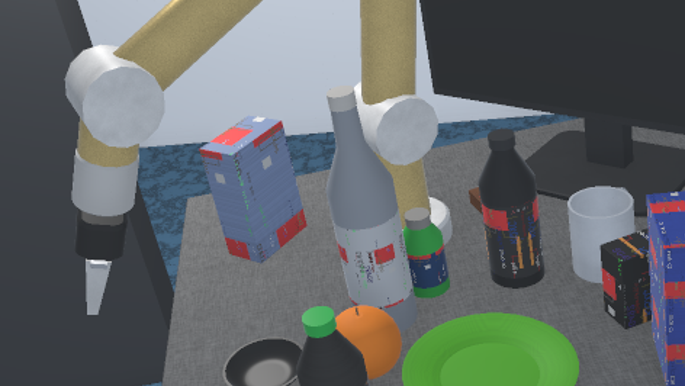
1. Please verify whether the lens is less than 300cm from the point at (x=597, y=161). Return a boolean.
True
2. Please verify whether the lens is less than 200cm from the mug at pixel (x=597, y=228). Return a boolean.
True
3. Please verify whether the lens is less than 70cm from the point at (x=394, y=225). Return a boolean.
False
4. Please verify whether the lens is less than 80cm from the point at (x=417, y=373). Return a boolean.
False
5. Please verify whether the lens is less than 200cm from the point at (x=415, y=190). Return a boolean.
True
